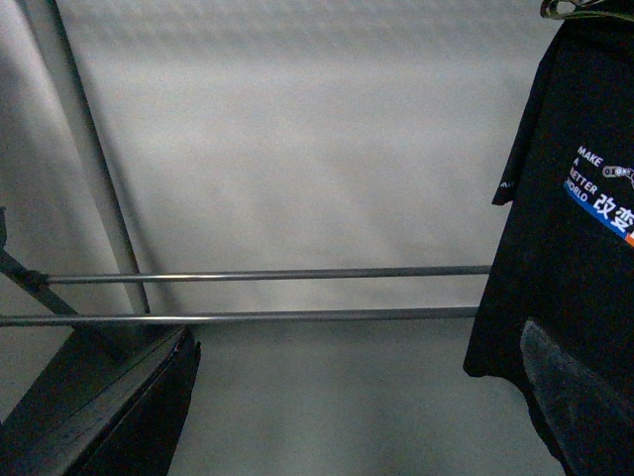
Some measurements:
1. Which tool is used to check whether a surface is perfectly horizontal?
A spirit level.
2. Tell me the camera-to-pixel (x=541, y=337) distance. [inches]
3.6
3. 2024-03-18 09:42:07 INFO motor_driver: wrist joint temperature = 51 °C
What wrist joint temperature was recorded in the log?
The recorded wrist joint temperature was 51 °C.
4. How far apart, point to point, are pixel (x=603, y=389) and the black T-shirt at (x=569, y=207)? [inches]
26.5
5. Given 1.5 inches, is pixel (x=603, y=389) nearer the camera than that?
nope
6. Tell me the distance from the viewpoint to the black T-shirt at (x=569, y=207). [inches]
25.1
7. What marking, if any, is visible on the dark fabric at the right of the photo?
The fabric bears a printed design that includes the words "MAKE A BETTER WORLD" and Chinese characters in white on a blue band.
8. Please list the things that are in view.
The photo shows a black printed garment, two horizontal metal rods, a pale panel behind them, and the dark gripper fingers at the lower edges.
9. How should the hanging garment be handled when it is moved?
It should be grasped gently by the fabric and lifted clear of the metal rods so that it does not snag or stretch.
